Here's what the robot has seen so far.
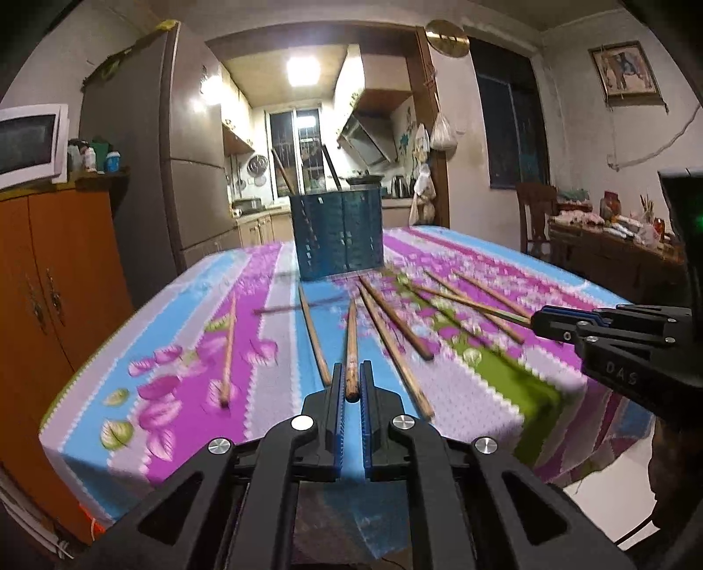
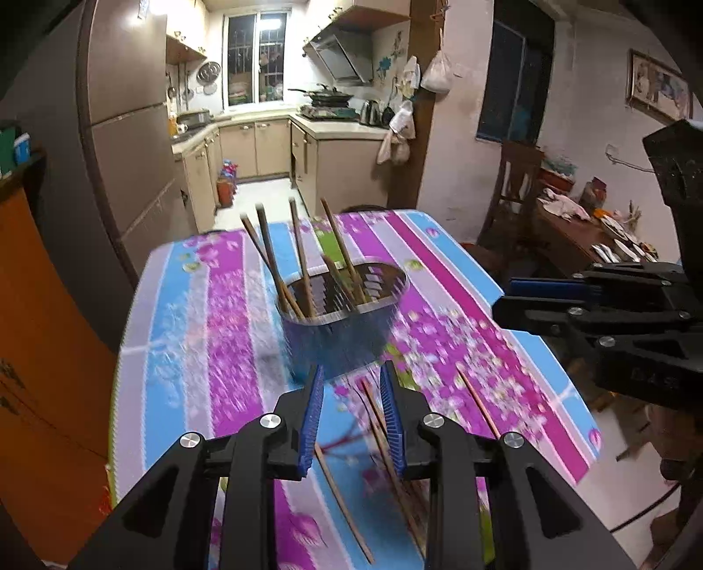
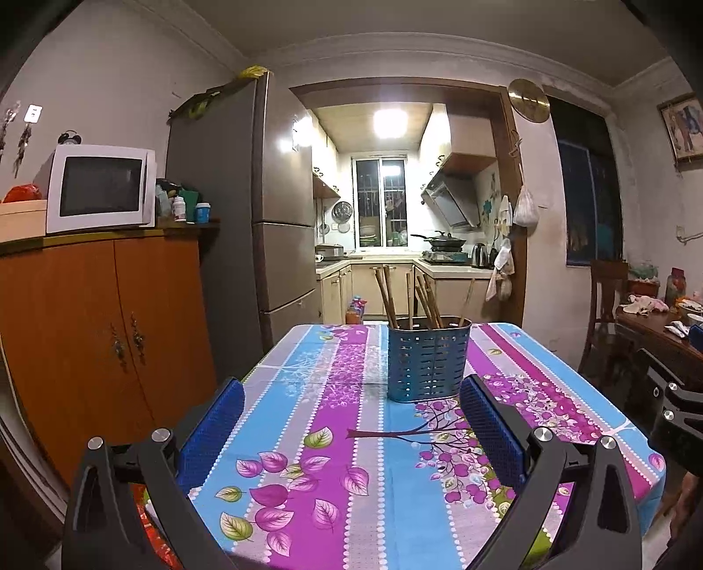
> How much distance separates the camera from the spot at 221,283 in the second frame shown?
49.0cm
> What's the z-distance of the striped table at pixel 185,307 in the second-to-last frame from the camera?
43.9cm
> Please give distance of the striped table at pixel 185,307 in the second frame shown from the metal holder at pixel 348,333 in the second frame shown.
33.8cm
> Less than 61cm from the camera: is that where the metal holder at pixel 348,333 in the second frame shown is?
yep
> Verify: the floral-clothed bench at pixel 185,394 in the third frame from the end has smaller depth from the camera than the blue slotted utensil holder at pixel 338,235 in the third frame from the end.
yep
